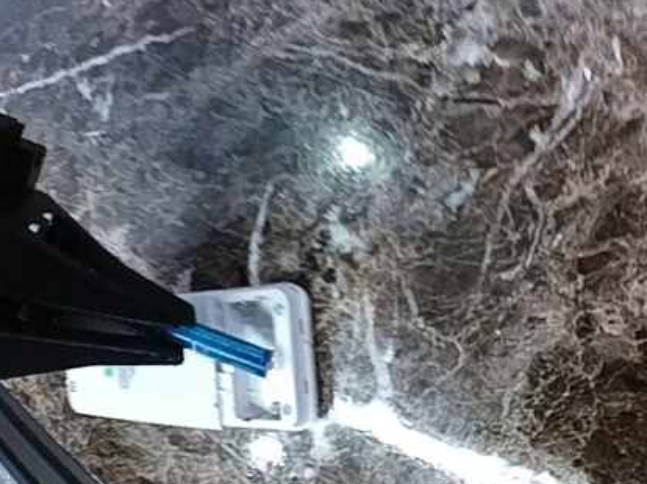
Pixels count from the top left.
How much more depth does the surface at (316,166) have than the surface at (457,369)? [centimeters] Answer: 3.3 centimeters.
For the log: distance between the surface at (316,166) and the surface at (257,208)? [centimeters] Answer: 3.1 centimeters.
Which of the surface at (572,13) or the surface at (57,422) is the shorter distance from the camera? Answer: The surface at (572,13).
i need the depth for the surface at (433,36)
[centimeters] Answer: 18.3 centimeters.
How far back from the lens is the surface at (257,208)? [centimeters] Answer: 21.4 centimeters.
